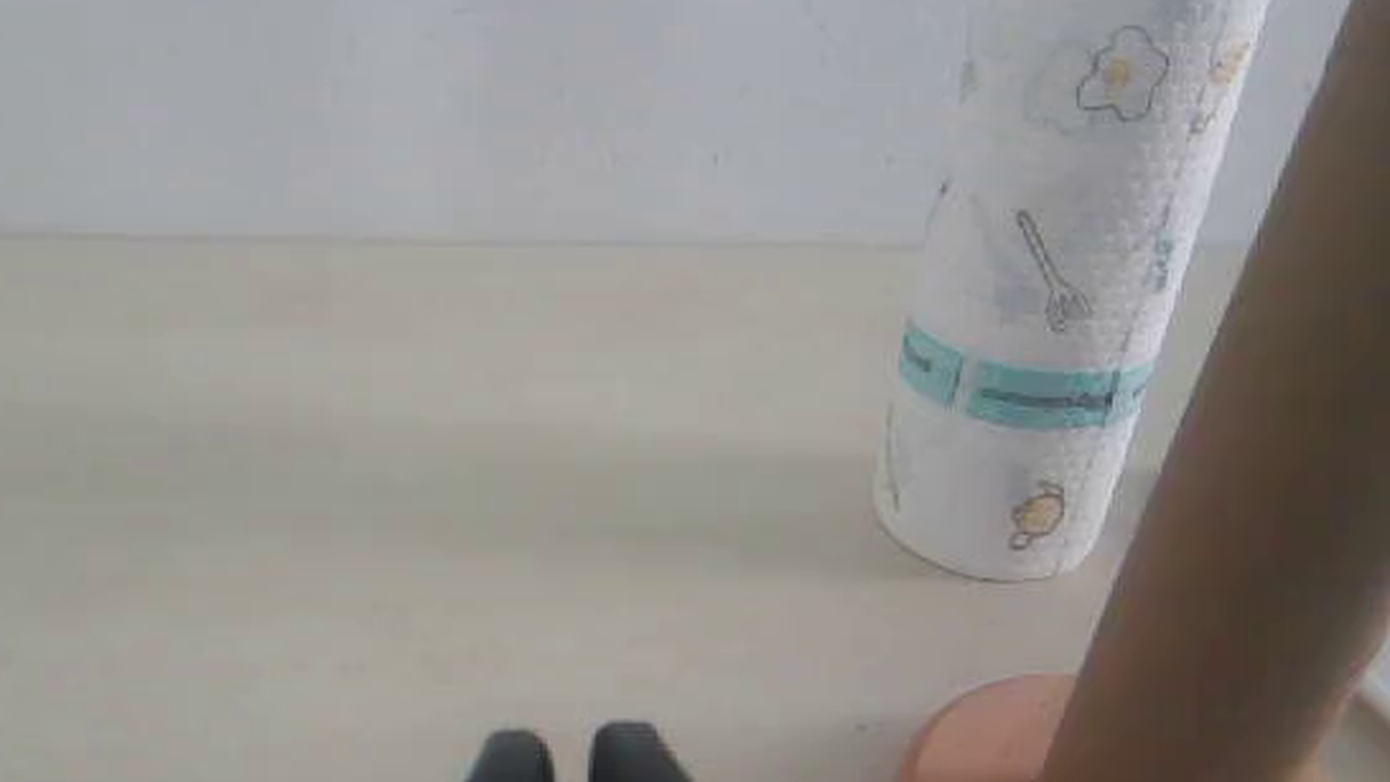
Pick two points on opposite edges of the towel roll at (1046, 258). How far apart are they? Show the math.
Actual size ≈ 7.8 cm
Edges: (930, 223), (1176, 298)
Size in pixels = √((1176 - 930)² + (298 - 223)²) = 257 px
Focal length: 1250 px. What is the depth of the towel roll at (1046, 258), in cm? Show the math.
Depth = focal length · actual size / size in pixels = 1250 · 7.8 / 257 = 37.9 cm
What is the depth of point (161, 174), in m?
0.627
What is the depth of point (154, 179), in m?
0.629
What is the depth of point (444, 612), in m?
0.415
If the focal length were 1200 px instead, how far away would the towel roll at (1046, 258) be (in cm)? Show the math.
Depth = focal length · actual size / size in pixels = 1200 · 7.8 / 257 = 36.4 cm
